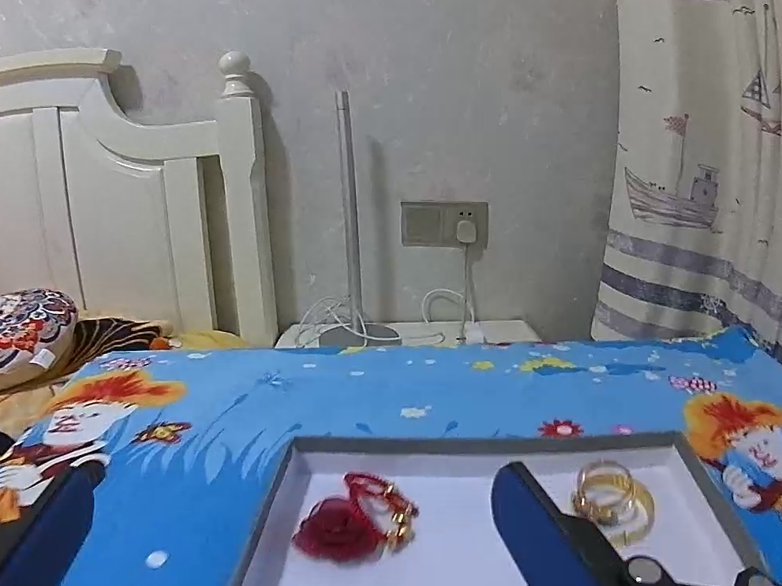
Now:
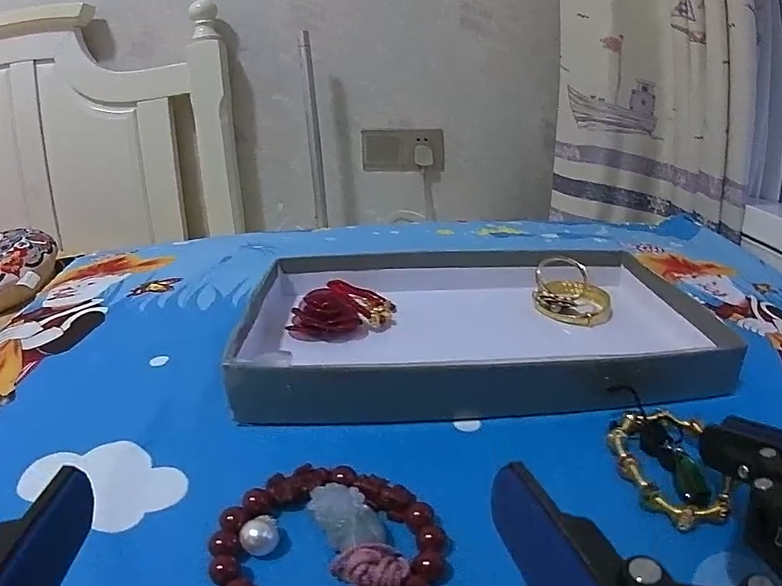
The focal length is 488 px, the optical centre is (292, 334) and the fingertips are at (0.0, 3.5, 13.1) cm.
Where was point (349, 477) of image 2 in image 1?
out of view
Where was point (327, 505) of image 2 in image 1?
out of view
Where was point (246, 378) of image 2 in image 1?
out of view
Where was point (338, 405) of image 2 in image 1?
out of view
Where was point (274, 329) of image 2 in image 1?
[279, 540]
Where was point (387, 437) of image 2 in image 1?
out of view
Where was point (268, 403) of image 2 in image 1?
out of view
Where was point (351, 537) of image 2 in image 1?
out of view
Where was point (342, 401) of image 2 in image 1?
out of view
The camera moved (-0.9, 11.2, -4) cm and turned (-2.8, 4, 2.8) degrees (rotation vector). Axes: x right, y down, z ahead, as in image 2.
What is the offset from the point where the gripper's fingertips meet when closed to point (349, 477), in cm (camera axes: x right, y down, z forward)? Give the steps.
Match in image 1: out of view, so can't triangulate
Depth by eye: about 18.2 cm
Right of the camera: about 2.2 cm
Down from the camera: about 5.5 cm
Offset = (right, down, depth) - fingertips = (2.2, 5.5, 18.2) - (0.0, 3.5, 13.1) = (2.2, 2.0, 5.1) cm
Would closing now pinch that exact spot? no
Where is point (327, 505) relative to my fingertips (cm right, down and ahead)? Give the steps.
Match in image 1: out of view, so can't triangulate
Depth by eye: about 16.7 cm
Right of the camera: about 1.3 cm
Down from the camera: about 6.2 cm
Offset = (right, down, depth) - fingertips = (1.3, 6.2, 16.7) - (0.0, 3.5, 13.1) = (1.3, 2.7, 3.6) cm
Would closing now pinch that exact spot? no
